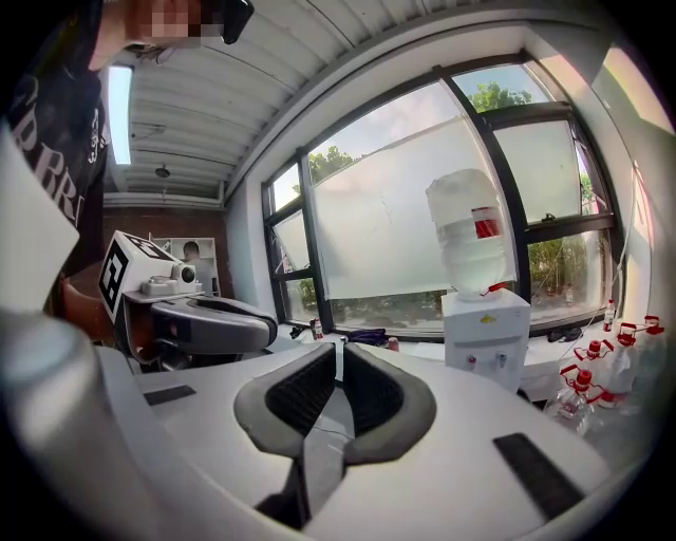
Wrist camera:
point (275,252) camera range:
228 cm
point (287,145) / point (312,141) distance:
30 cm
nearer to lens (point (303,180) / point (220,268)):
point (303,180)
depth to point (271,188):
224 cm
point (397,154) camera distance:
113 cm
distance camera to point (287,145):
163 cm
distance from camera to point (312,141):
164 cm
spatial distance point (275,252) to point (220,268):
129 cm
